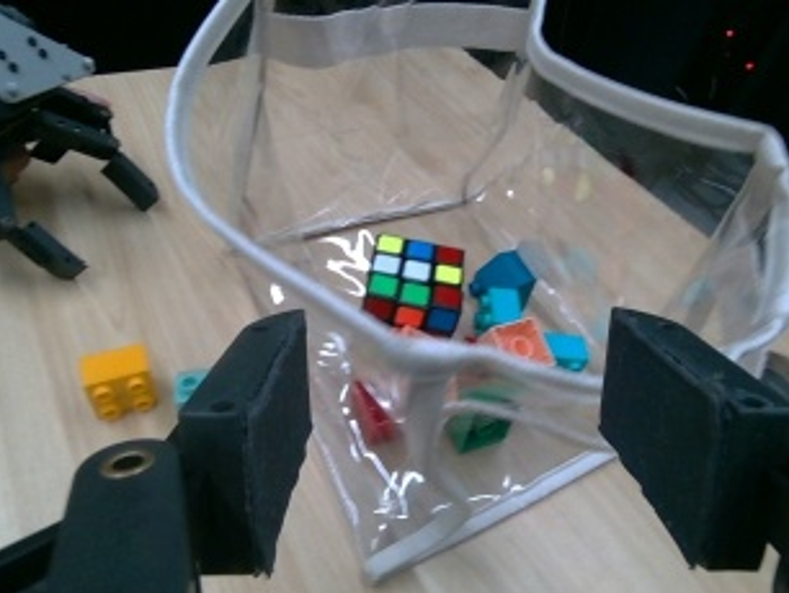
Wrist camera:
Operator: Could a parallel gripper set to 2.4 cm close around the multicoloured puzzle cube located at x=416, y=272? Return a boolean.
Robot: false
